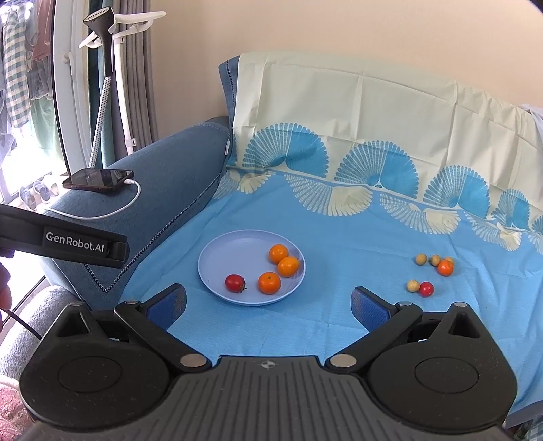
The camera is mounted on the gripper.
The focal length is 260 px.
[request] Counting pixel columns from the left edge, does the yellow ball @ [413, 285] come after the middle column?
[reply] yes
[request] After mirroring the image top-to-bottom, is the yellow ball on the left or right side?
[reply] right
